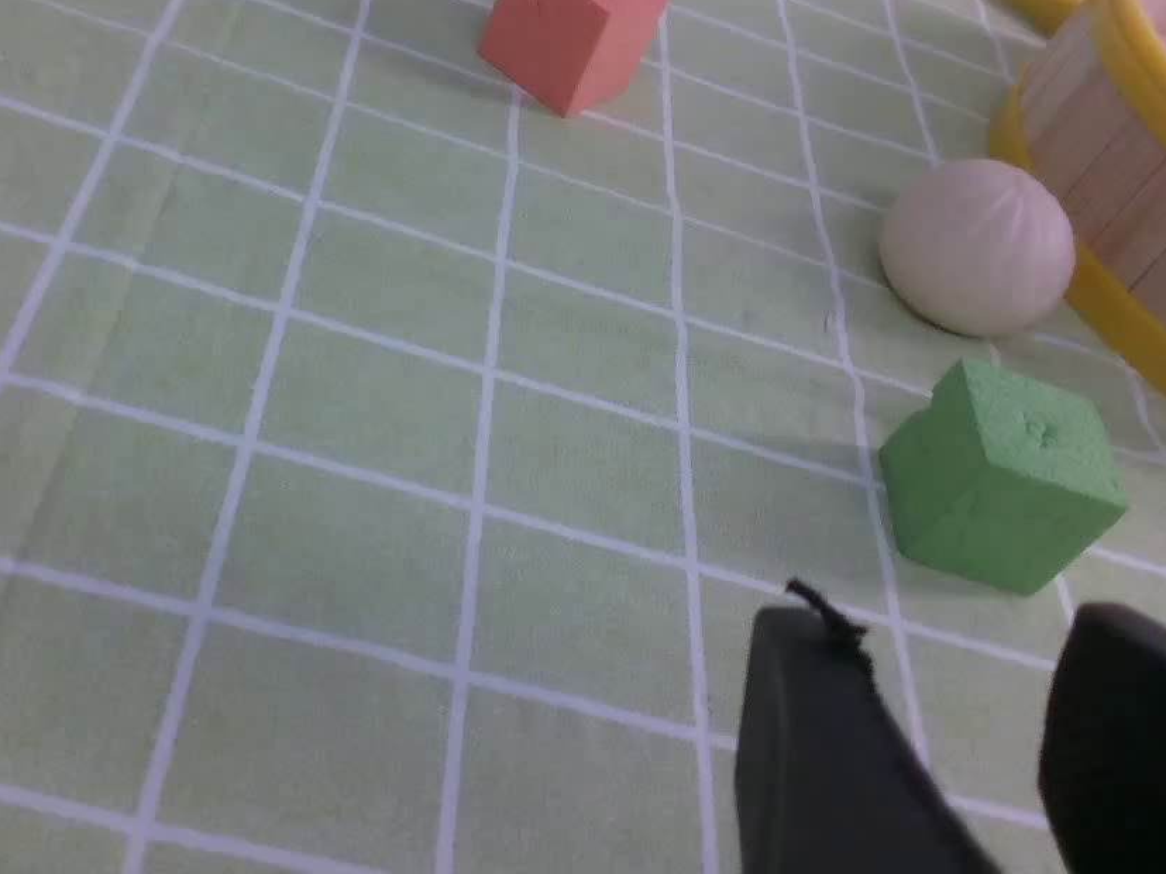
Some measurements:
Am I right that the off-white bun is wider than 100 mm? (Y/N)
N.
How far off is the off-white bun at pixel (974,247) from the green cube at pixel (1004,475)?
About 95 mm.
